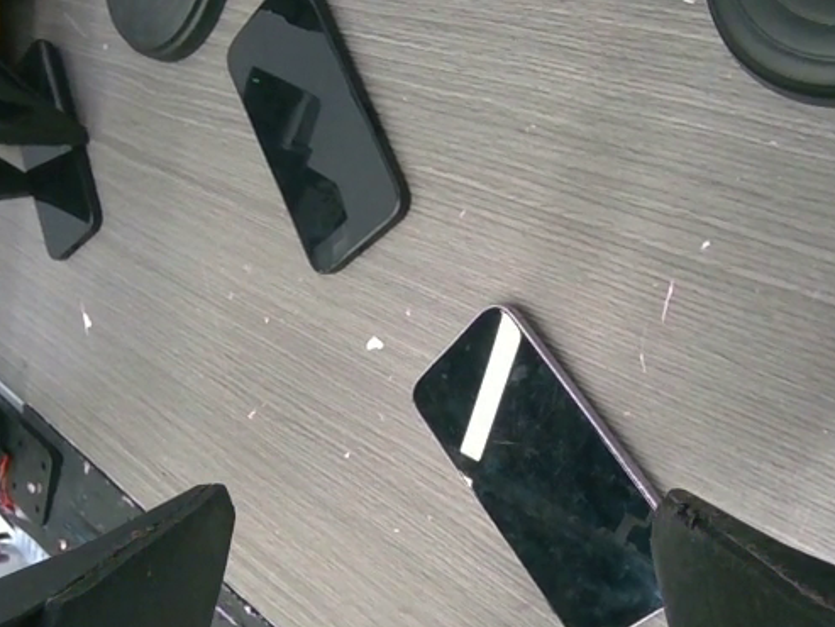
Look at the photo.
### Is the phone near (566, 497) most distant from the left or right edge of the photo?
left

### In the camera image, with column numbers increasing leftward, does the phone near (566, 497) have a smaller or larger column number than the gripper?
smaller

